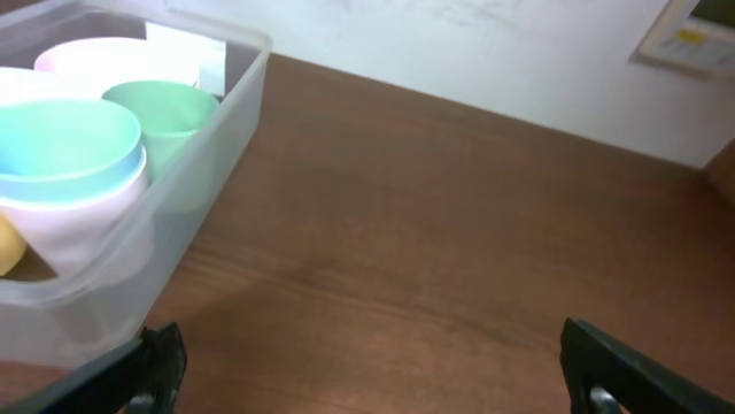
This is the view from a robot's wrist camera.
forward gap from the fingertips along the gripper's axis to the green cup at x=172, y=107 (metres): 0.220
remaining fingertip advance to the container at x=70, y=316 (metres): 0.055
fingertip-to-container at x=70, y=316 lateral offset (metres; use signs: + is right): -0.130
the green cup at x=172, y=107 left-right relation to gripper: left
Camera frame vertical offset sign from the gripper's centerline for the green cup at x=172, y=107: up
